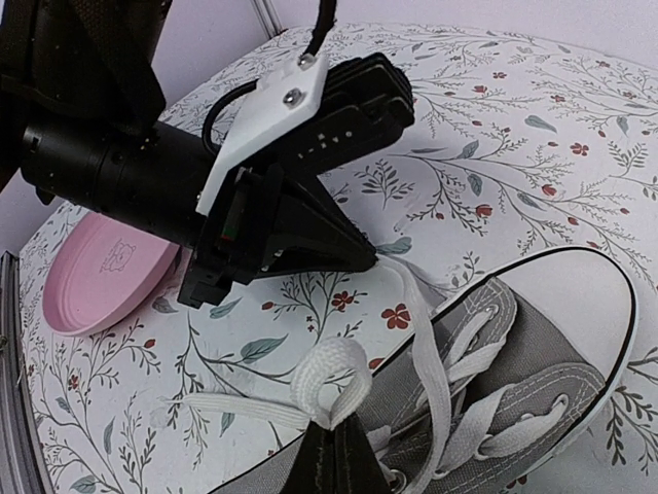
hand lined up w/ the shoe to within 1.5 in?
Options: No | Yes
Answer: No
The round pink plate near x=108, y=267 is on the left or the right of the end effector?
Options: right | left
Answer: left
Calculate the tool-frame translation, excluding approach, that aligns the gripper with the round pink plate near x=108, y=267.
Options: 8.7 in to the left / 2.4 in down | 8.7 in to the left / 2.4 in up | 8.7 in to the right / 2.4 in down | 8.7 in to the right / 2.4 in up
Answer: 8.7 in to the left / 2.4 in down
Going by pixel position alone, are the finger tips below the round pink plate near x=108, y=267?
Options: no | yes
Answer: yes
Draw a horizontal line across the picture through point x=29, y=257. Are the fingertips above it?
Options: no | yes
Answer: no
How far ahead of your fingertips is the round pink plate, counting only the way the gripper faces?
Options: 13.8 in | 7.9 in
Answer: 7.9 in
